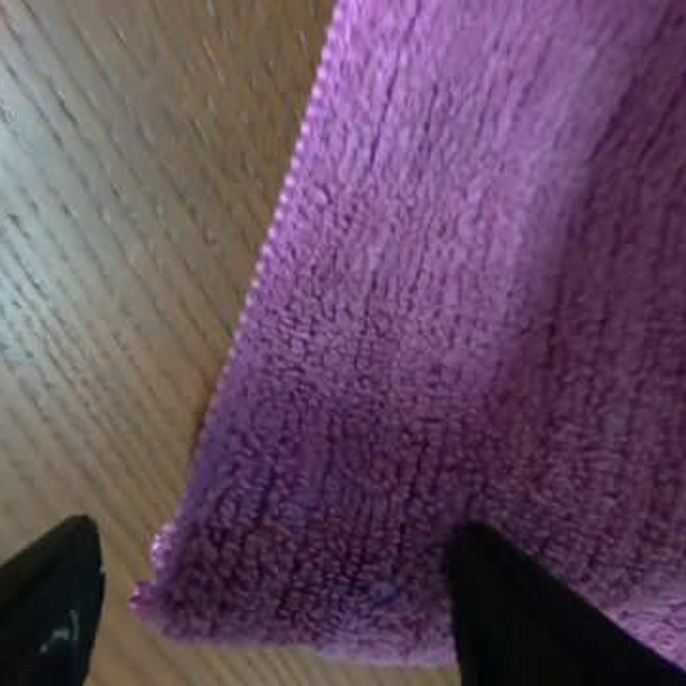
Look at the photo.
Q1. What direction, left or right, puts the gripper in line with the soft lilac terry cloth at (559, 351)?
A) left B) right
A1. B) right

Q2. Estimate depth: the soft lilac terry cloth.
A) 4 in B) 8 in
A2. A) 4 in

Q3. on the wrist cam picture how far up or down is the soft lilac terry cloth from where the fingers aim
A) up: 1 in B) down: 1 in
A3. A) up: 1 in

